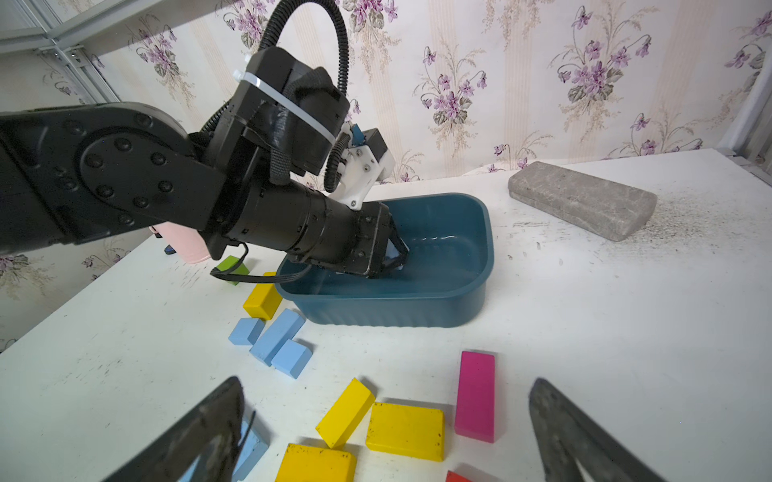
In the left-right direction, the pink block is displaced from the claw by 7.1 centimeters right.
To bring the jaws onto the pink block vertically in the wrist view, the gripper should travel 12.0 centimeters down.
The forward distance from the fingertips along the gripper's axis to the pink block is 8.3 centimeters.
